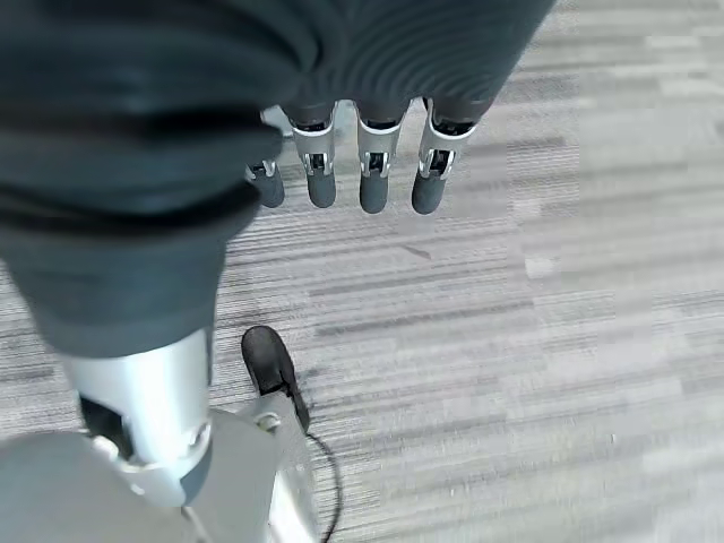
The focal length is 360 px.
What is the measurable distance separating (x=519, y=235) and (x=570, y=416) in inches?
12.83

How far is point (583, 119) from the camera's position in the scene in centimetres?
65.1

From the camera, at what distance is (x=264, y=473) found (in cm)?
19.7

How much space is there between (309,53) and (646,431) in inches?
32.69

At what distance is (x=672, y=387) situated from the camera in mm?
631

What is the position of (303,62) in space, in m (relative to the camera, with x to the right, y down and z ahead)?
(-0.007, -0.040, 0.063)

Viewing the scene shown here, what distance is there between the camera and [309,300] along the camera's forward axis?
1.944 feet

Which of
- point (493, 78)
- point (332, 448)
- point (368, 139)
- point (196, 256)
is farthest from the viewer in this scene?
point (332, 448)

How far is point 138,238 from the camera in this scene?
51 millimetres

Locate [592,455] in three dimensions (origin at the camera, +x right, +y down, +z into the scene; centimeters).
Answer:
(42.7, 28.9, 61.3)

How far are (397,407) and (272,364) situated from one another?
0.727 feet

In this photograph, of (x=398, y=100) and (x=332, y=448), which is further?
(x=332, y=448)

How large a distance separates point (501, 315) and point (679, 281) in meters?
0.346

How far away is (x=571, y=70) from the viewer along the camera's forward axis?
657 mm

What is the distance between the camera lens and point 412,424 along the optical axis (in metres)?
0.594

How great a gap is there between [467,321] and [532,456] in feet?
0.830

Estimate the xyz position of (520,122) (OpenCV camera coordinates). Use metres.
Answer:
(0.317, -0.299, 0.642)

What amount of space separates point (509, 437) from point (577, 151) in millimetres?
525

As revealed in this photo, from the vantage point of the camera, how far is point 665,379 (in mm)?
631

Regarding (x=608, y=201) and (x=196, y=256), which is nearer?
(x=196, y=256)

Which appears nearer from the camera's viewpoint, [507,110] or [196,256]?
[196,256]

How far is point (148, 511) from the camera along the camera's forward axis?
0.108 meters

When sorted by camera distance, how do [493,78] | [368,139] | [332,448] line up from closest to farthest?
[493,78] → [368,139] → [332,448]
